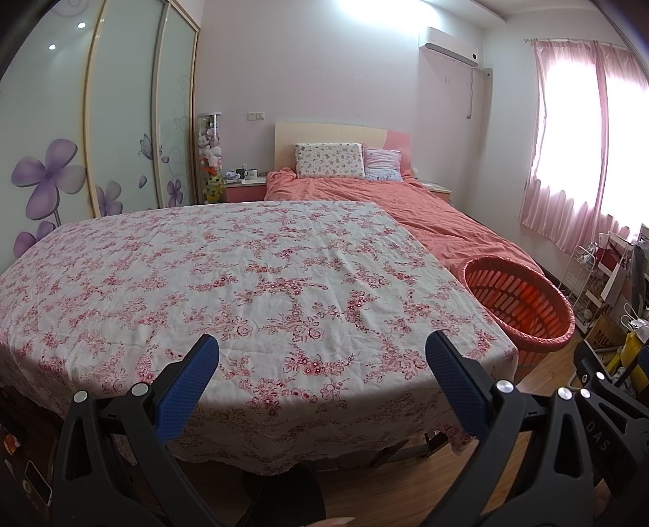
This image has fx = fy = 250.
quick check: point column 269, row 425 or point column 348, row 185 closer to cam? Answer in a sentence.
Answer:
Point column 269, row 425 sits closer.
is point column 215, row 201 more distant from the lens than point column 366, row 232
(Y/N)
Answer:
Y
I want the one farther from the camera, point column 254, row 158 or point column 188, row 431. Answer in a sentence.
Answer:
It's point column 254, row 158.
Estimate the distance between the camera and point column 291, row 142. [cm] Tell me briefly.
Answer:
230 centimetres, roughly.
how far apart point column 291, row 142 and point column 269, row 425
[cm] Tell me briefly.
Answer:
approx 254 centimetres
